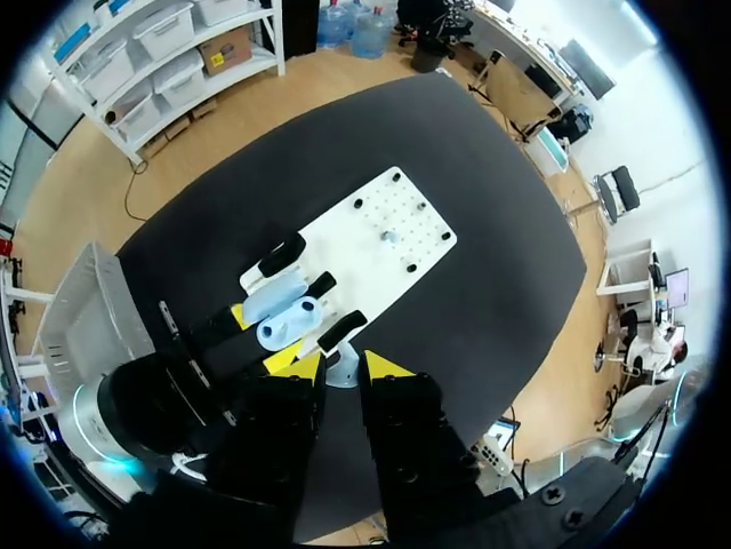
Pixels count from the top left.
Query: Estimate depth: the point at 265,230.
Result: About 0.328 meters.
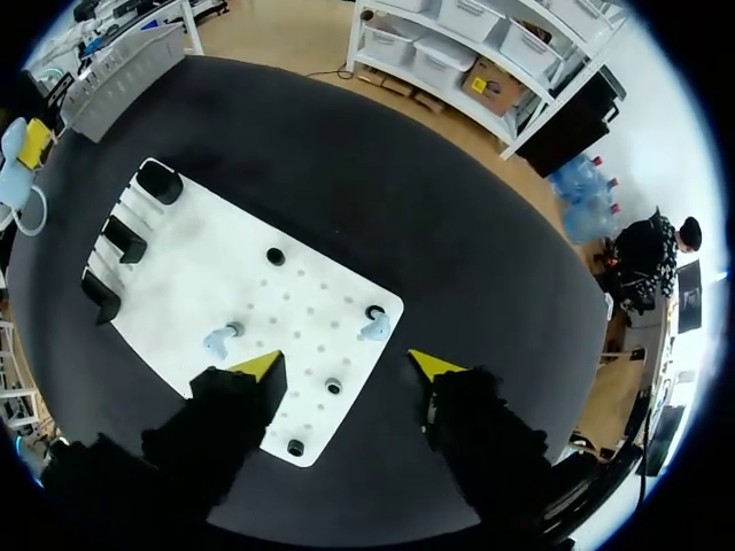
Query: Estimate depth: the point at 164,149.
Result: About 0.184 meters.
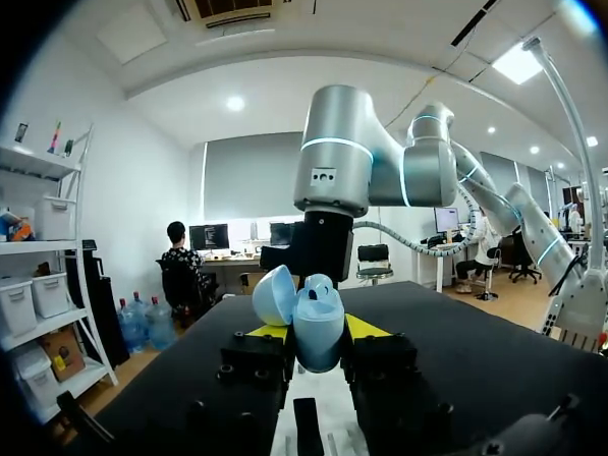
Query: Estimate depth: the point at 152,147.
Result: About 2.057 meters.
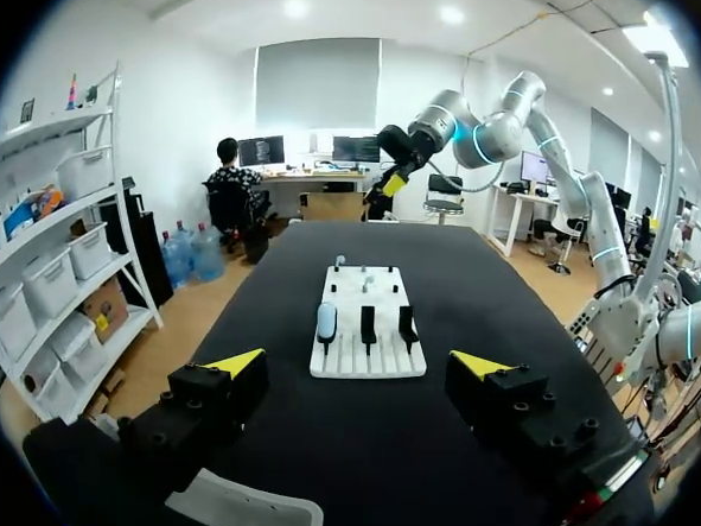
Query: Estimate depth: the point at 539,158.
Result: About 2.166 meters.
